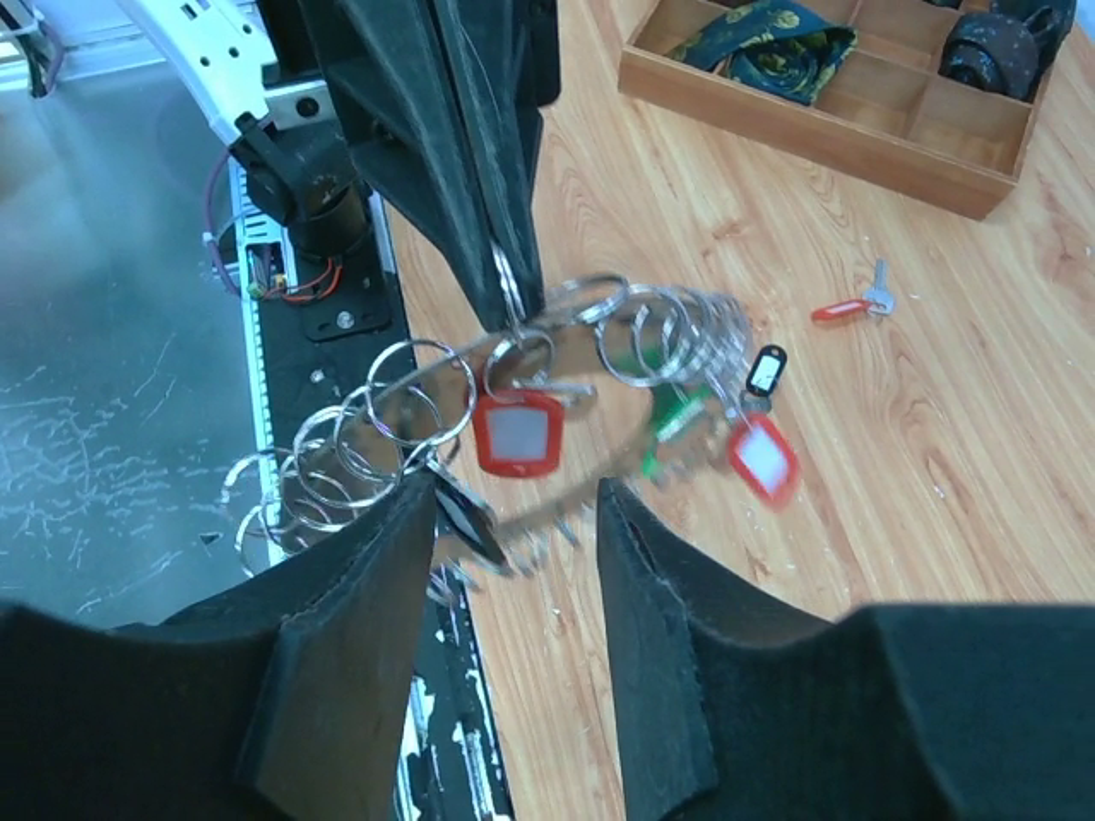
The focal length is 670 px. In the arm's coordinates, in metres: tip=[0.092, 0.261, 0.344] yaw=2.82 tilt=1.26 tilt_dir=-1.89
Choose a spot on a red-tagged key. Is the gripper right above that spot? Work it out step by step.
Red-tagged key: pixel (519, 426)
Spot straight below the gripper: (531, 621)
Gap right in the picture ≈ 0.002 m
Gap up in the picture ≈ 0.011 m
Picture right, in the arm's axes = (cos(yaw), sin(yaw)) = (cos(2.82), sin(2.82)) = (-0.949, 0.316)
Picture up, in the arm's axes = (-sin(yaw), cos(yaw)) = (-0.316, -0.949)
Move = gap right × picture right + gap up × picture up = 0.002 × (-0.949, 0.316) + 0.011 × (-0.316, -0.949) = (-0.005, -0.010) m
Target = tip + move = (0.092, 0.261) + (-0.005, -0.010) = (0.087, 0.251) m
Distance to move = √((-0.005)² + (-0.010)²) = 0.011 m
Lined up (within 0.02 m)? 0.011 < 0.02, so yes
